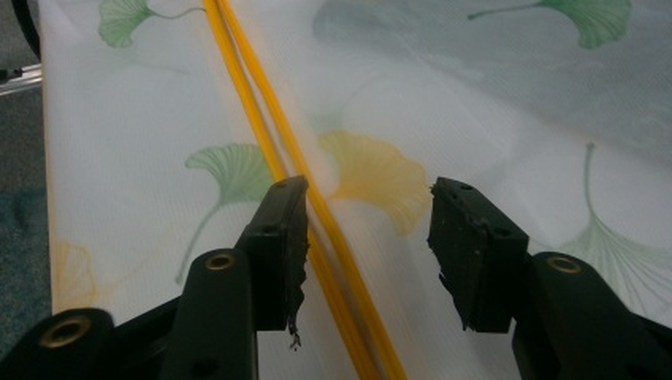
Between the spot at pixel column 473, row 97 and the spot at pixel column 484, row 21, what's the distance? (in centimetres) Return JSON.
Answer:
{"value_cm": 6.0}
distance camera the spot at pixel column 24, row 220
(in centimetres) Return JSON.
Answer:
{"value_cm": 22.6}
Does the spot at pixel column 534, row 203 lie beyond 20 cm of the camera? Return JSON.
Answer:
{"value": false}
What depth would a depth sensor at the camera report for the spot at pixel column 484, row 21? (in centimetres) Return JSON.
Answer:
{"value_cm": 19.4}
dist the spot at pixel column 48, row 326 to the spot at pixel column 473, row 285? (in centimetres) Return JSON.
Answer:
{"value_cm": 7.8}
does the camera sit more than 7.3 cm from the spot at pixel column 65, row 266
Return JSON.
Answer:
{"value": true}
